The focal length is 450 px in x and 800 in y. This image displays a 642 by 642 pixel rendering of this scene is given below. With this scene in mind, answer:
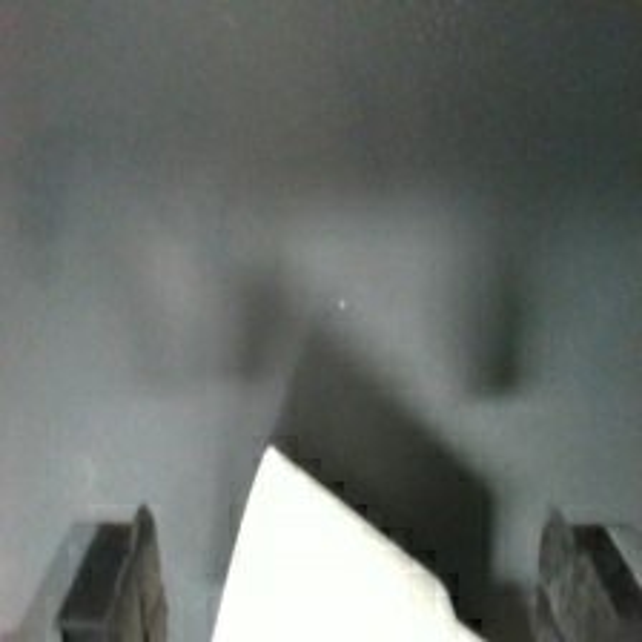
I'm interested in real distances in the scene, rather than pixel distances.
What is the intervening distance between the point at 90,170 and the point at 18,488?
1.92 inches

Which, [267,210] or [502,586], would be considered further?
[502,586]

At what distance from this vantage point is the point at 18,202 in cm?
9.1

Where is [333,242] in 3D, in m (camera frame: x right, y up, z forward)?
(0.002, 0.009, 0.094)

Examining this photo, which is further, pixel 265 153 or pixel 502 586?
pixel 502 586

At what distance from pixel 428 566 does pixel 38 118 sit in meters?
0.101

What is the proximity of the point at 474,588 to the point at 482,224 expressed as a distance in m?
0.052

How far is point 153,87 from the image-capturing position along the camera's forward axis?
8.7cm

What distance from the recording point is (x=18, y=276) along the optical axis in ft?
0.310

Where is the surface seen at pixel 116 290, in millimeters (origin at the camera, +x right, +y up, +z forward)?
(-44, 3, 96)

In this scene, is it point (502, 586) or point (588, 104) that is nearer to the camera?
point (588, 104)

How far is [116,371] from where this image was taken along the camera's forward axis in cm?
10.0

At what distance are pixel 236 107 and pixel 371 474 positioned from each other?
0.182 feet

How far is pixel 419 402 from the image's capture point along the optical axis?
0.338ft

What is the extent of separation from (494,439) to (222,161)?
0.070m

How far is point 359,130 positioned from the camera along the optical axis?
9.0cm

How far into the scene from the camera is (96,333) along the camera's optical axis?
0.321 feet

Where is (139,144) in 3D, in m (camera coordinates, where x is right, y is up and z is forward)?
(-0.037, 0.019, 0.089)

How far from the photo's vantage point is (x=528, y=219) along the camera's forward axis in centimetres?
9.4

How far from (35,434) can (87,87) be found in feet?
0.154

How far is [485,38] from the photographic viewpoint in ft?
0.287
